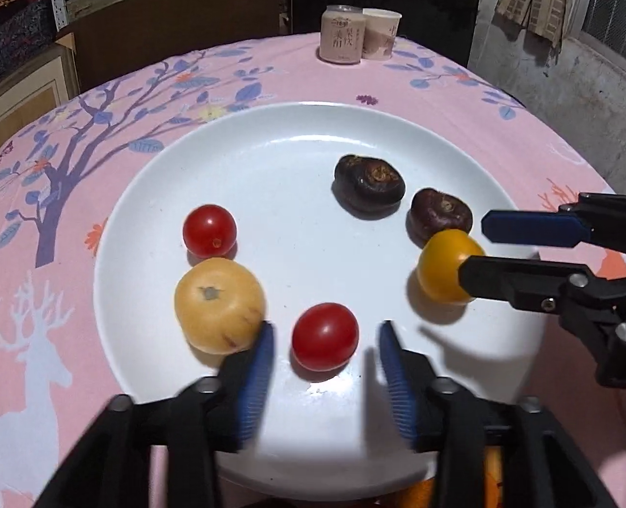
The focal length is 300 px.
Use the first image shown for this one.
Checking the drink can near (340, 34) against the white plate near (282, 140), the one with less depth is the white plate.
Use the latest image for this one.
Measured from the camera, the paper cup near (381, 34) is 360 millimeters away.
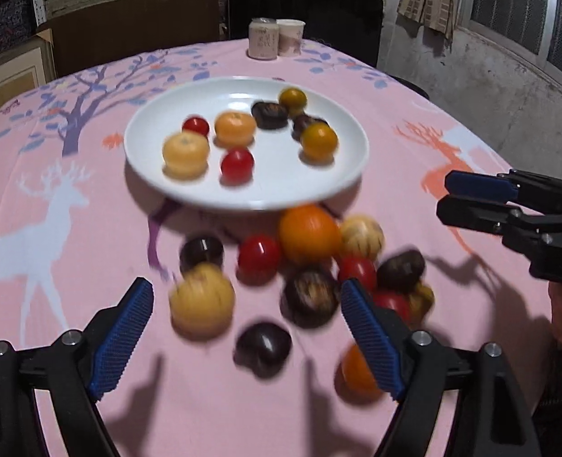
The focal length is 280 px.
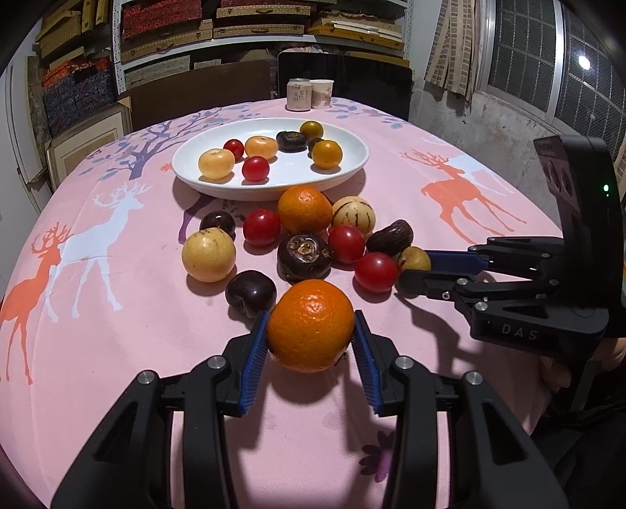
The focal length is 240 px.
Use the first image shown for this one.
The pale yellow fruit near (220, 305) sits 116 millimeters from the camera.
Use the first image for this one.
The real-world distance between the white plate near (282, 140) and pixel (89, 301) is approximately 183 millimeters.
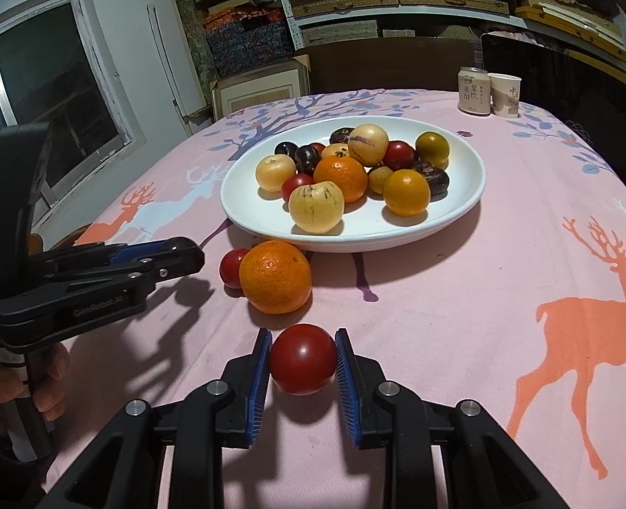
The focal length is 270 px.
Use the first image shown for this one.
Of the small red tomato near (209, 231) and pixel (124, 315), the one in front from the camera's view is pixel (124, 315).
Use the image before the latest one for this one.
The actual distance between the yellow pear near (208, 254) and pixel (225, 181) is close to 142 millimeters.
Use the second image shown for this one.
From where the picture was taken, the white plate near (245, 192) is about 243 millimeters away.
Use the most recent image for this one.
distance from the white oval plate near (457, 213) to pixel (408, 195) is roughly 42 millimeters
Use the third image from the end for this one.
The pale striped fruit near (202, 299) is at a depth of 148 millimeters.
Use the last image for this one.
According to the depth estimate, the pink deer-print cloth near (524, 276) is 154 millimeters from the camera.
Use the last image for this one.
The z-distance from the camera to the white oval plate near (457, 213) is 162 millimeters.
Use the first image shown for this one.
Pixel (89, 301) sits 151 millimeters from the camera.
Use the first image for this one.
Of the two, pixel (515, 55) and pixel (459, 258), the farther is pixel (515, 55).
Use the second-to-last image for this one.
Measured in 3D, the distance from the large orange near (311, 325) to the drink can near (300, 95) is 611 millimeters.
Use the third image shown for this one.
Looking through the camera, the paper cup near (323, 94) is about 543 millimeters away.
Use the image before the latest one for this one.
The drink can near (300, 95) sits 515 millimeters from the camera.
